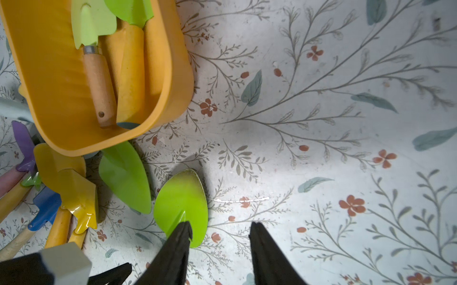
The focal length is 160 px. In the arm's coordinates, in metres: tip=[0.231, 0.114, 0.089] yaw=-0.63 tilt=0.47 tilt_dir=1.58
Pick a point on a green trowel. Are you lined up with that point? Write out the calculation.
Green trowel: pixel (181, 205)
Where the gripper would land: (244, 182)
Gap right in the image: about -0.069 m
Gap up in the image: about -0.029 m
Image right, in the arm's axes = (cos(yaw), sin(yaw)) = (cos(-0.63), sin(-0.63)) = (0.808, -0.589)
Image up, in the arm's axes = (-sin(yaw), cos(yaw)) = (0.589, 0.808)
Move = gap right * image right + gap up * image up = -0.069 * (0.808, -0.589) + (-0.029) * (0.589, 0.808) = (-0.073, 0.017) m
New position = tip + move = (0.231, 0.114) + (-0.073, 0.017) = (0.158, 0.131) m
Length of the move = sqrt((-0.073)^2 + 0.017^2) = 0.075 m
Lined up (within 0.02 m)? 0.075 >= 0.02, so no
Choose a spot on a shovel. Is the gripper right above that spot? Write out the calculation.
Shovel: pixel (48, 201)
Where the gripper would land: (244, 182)
Gap right in the image: about -0.318 m
Gap up in the image: about -0.063 m
Image right, in the arm's axes = (cos(yaw), sin(yaw)) = (cos(-0.63), sin(-0.63)) = (0.808, -0.589)
Image up, in the arm's axes = (-sin(yaw), cos(yaw)) = (0.589, 0.808)
Move = gap right * image right + gap up * image up = -0.318 * (0.808, -0.589) + (-0.063) * (0.589, 0.808) = (-0.294, 0.136) m
New position = tip + move = (0.231, 0.114) + (-0.294, 0.136) = (-0.063, 0.250) m
Length of the move = sqrt((-0.294)^2 + 0.136^2) = 0.324 m
Lined up (within 0.02 m)? 0.324 >= 0.02, so no
